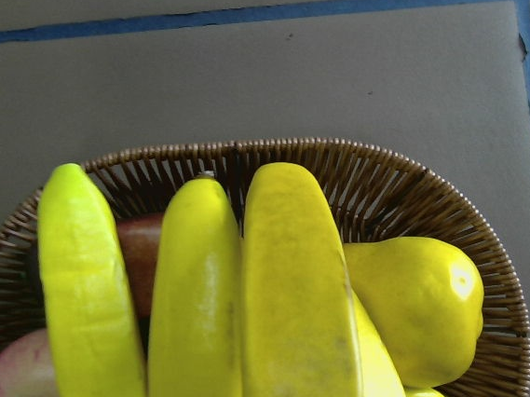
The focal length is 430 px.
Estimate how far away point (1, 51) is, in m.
0.286
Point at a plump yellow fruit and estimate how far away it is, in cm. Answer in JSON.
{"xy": [302, 368], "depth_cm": 11.4}
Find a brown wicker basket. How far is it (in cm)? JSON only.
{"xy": [382, 196], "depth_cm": 26.0}
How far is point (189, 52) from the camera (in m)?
0.287
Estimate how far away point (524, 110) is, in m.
0.287
